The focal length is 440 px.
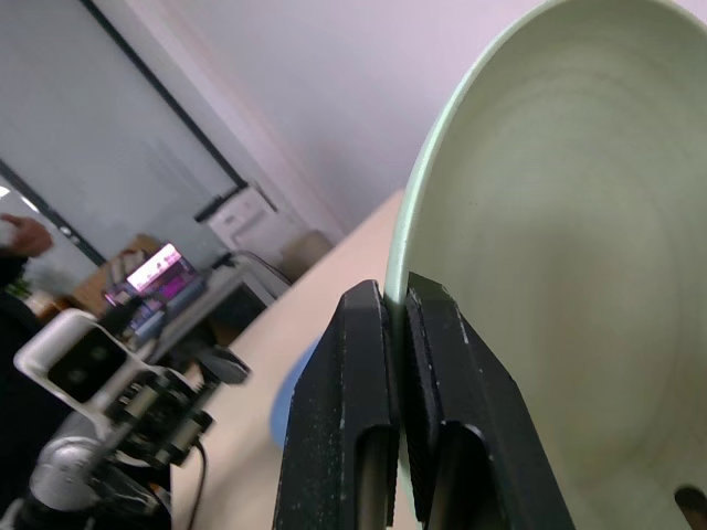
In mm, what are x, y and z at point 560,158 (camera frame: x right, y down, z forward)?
(69, -34, 140)

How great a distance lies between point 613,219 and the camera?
15.0 centimetres

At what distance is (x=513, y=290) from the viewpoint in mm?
131

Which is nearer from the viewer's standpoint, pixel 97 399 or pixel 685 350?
pixel 685 350

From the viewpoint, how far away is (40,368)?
0.259m

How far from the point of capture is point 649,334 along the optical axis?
0.154 metres

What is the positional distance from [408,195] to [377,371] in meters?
0.037

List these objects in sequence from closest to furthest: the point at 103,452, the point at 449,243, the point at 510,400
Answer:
the point at 510,400 → the point at 449,243 → the point at 103,452

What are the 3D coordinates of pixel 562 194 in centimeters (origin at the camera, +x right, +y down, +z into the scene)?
(7.1, -2.3, 14.2)

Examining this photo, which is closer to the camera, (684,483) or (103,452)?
(684,483)

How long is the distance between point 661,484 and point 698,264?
0.077m

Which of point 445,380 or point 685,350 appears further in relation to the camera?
point 685,350

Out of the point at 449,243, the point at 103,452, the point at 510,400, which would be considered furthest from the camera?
the point at 103,452

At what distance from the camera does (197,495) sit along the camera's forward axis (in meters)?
0.463

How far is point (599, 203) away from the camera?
148mm

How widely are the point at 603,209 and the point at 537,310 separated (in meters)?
0.046

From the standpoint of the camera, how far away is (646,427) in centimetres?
14.8

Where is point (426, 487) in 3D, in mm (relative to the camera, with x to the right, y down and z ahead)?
(12, 34, 65)

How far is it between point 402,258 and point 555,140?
8.7cm

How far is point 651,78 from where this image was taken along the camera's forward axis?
0.461 ft

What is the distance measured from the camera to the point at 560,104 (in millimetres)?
133

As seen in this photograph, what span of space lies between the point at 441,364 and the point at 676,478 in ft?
0.425

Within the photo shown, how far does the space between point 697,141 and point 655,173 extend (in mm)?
17
